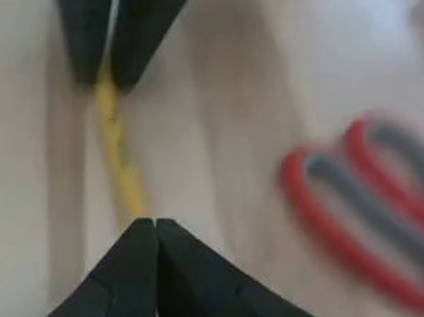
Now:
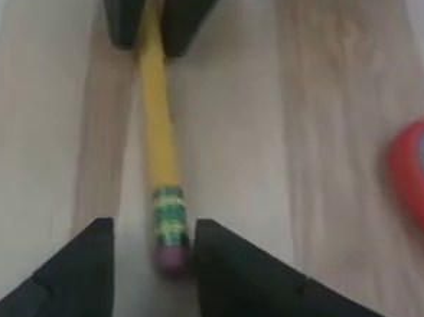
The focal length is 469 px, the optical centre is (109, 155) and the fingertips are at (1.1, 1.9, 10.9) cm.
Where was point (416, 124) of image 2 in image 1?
[298, 149]
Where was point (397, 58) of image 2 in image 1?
[281, 99]
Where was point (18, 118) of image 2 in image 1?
out of view
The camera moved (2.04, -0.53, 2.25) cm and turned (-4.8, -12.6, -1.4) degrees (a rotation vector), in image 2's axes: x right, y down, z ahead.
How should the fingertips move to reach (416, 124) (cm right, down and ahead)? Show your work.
In image 1: (298, 149)
Lens distortion: small
With the camera's turn undone = (298, 149) rotated by (4.8, 12.6, 1.4) degrees = (434, 113)
Parallax in x = 434 - 416 = 18 px
Pixels from centre = 434 - 109 = 325 px
Depth = (focal length × move right - pixels from centre × move ahead) / parallax = (469 × 2.04 - 325 × 2.25) / 18 = (956.76 - 731.25) / 18 = 225.51 / 18 = 12.5 cm
Right of the camera = (x - centre x) × depth / focal length = (416 - 109) × 12.5 / 469 = 8.2 cm
Down from the camera = (y - centre y) × depth / focal length = (124 - 155) × 12.5 / 469 = -0.8 cm
Offset = (right, down, depth) - fingertips = (8.2, -0.8, 12.5) - (1.1, 1.9, 10.9) = (7.1, -2.7, 1.6) cm
Would closing now pinch that exact spot? no
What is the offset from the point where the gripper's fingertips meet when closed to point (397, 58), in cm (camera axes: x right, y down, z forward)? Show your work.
In image 1: (281, 99)
Lens distortion: small
With the camera's turn undone = (281, 99) rotated by (4.8, 12.6, 1.4) degrees = (416, 56)
Parallax in x = 416 - 397 = 19 px
Pixels from centre = 416 - 109 = 307 px
Depth = (focal length × move right - pixels from centre × move ahead) / parallax = (469 × 2.04 - 307 × 2.25) / 19 = (956.76 - 690.75) / 19 = 266.01 / 19 = 14.0 cm
Right of the camera = (x - centre x) × depth / focal length = (397 - 109) × 14.0 / 469 = 8.6 cm
Down from the camera = (y - centre y) × depth / focal length = (58 - 155) × 14.0 / 469 = -2.9 cm
Offset = (right, down, depth) - fingertips = (8.6, -2.9, 14.0) - (1.1, 1.9, 10.9) = (7.5, -4.8, 3.1) cm
Would closing now pinch that exact spot? no
